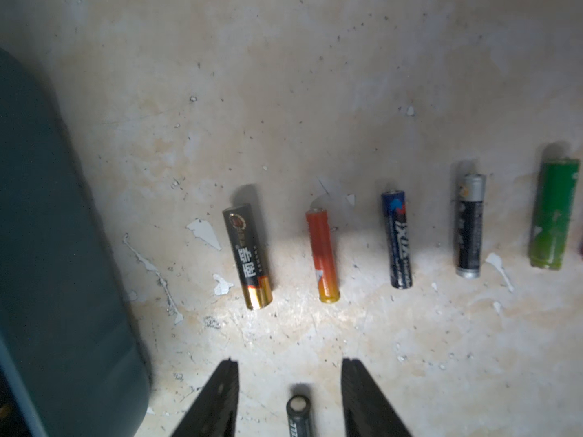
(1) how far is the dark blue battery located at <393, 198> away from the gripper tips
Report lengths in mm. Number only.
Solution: 79
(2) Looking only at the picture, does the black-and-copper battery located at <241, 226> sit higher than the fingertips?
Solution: yes
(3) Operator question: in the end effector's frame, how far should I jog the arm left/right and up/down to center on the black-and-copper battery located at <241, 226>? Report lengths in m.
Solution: 0.022 to the left, then 0.028 up
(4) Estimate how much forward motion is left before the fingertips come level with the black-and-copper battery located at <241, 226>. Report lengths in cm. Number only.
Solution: 5.2
